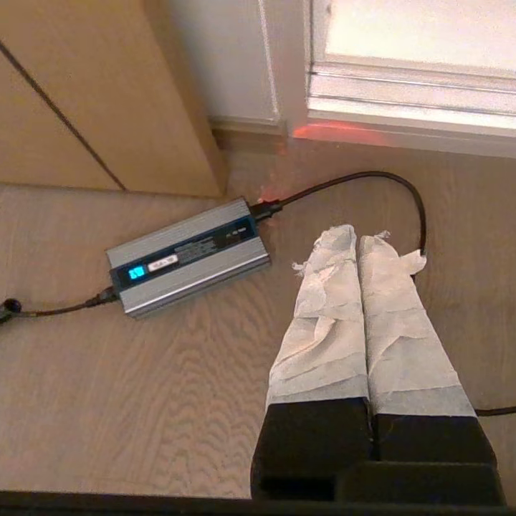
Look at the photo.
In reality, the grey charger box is 0.112 m wide.
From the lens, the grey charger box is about 0.711 m away.
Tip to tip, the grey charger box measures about 0.226 m.
